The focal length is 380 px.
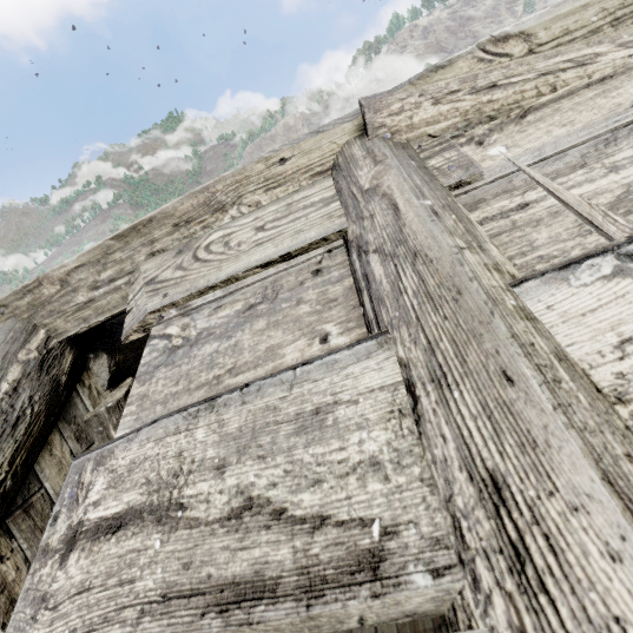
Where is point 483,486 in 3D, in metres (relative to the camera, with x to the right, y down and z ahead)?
(0.28, 0.28, 0.64)

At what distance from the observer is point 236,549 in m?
0.83

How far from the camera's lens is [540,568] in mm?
532

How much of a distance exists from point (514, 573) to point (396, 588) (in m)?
0.20

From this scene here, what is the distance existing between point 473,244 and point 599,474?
65cm

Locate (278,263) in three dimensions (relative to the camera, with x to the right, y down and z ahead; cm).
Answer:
(-16, -23, 157)

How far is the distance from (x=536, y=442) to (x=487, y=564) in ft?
0.66

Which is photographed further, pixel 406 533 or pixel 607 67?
pixel 607 67

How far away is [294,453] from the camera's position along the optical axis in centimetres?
91

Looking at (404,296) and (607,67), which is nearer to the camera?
(404,296)

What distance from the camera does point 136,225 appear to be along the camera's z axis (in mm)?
2128

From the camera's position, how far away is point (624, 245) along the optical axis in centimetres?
83

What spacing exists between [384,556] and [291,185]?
1.66 meters

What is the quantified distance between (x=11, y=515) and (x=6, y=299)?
126 centimetres

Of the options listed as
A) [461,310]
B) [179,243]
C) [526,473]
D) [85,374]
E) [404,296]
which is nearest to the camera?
[526,473]

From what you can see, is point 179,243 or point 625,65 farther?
point 179,243

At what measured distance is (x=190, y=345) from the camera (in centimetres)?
147

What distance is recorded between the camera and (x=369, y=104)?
1.67 meters

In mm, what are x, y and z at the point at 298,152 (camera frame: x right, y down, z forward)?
(-87, -823, 1853)

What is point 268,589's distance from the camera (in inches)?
29.7

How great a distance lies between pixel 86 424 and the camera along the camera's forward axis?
2.54 meters

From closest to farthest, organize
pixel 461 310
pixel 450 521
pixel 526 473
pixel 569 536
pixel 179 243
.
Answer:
pixel 569 536 → pixel 526 473 → pixel 450 521 → pixel 461 310 → pixel 179 243

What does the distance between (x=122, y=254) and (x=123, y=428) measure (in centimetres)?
123
